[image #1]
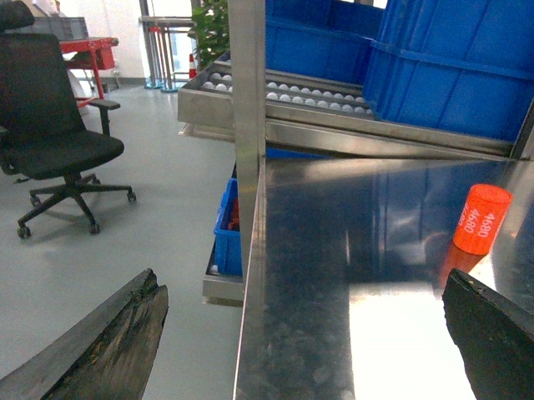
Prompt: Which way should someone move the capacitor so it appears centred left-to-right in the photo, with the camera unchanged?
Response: left

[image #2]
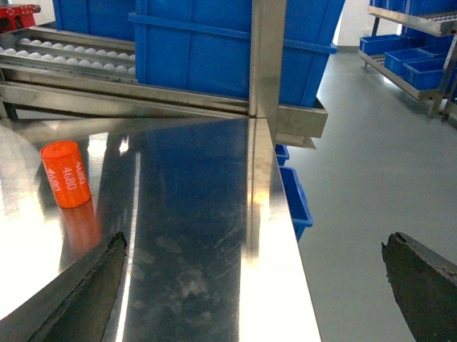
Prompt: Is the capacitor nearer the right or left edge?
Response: left

